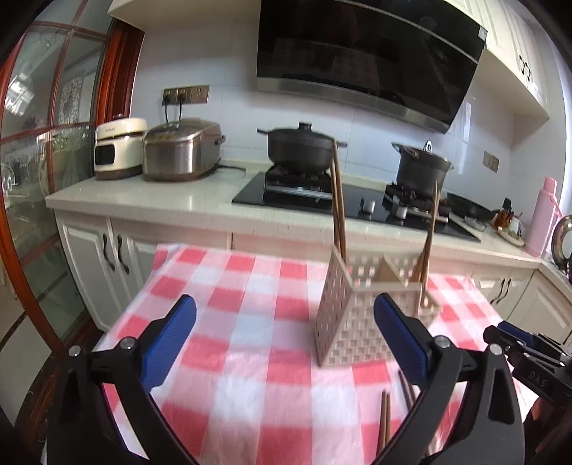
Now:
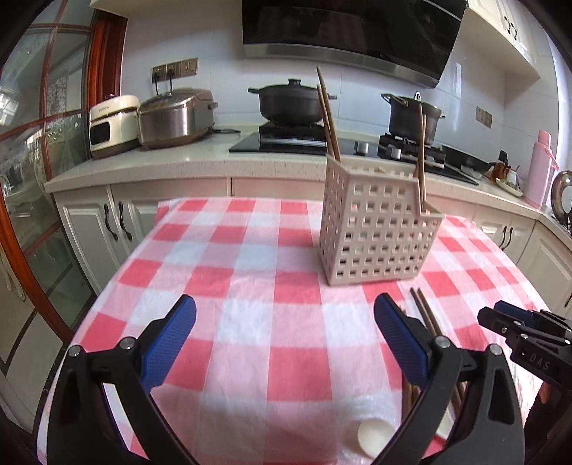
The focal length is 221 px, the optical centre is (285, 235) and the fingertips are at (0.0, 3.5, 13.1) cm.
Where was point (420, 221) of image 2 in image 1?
[417, 316]
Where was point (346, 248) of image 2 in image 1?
[341, 342]
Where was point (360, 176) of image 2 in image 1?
[363, 291]
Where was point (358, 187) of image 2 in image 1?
[359, 295]
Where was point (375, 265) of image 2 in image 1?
[367, 353]
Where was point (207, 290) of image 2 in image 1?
[203, 364]
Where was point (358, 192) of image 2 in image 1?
[359, 302]
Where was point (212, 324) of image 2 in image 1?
[208, 400]
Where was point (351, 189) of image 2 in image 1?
[352, 300]
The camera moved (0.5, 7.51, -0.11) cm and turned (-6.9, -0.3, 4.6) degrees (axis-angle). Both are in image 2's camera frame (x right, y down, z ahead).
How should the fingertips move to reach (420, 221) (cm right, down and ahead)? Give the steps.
Same point in image 1: (417, 316)
Lens distortion: too large to triangulate
Estimated depth ≈ 22.6 cm
Right of the camera ≈ 16.0 cm
Down from the camera ≈ -1.6 cm
Offset = (right, down, depth) - fingertips = (16.0, -1.6, 22.6) - (0.0, 3.5, 13.1) = (16.0, -5.1, 9.5) cm
Between the fingers? no
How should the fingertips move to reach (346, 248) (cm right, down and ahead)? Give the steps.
Same point in image 1: (341, 342)
Lens distortion: too large to triangulate
Estimated depth ≈ 24.3 cm
Right of the camera ≈ 7.0 cm
Down from the camera ≈ 1.4 cm
Offset = (right, down, depth) - fingertips = (7.0, 1.4, 24.3) - (0.0, 3.5, 13.1) = (7.0, -2.1, 11.2) cm
Between the fingers? no
